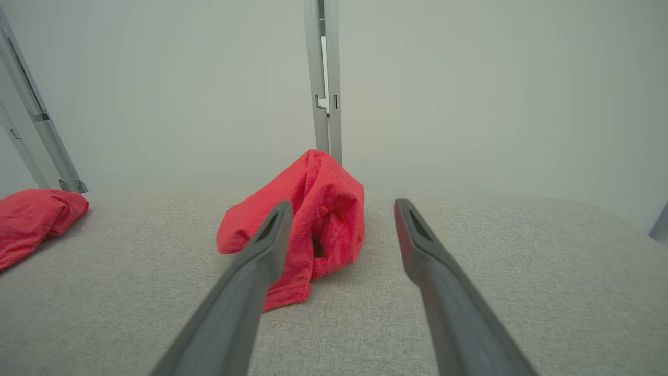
Query: what's the gap in depth from the point at (83, 293) to the point at (496, 119)
A: 36.7 cm
B: 21.2 cm
Result: A
Query: How far are the point at (496, 119) and the point at (108, 110) from each other?
A: 79.6 cm
B: 117.4 cm
Result: B
Query: What's the spatial distance between the point at (576, 69) and the point at (395, 300)?
A: 34.3 cm
B: 69.7 cm
C: 141.5 cm
D: 16.9 cm
Result: B
Query: From the camera, how far is the point at (285, 72)?
A: 114.8 cm
B: 68.6 cm
Result: B
Query: Less than 33 cm from the camera: is that where the point at (475, 137) is?
A: Yes
B: No
Result: B
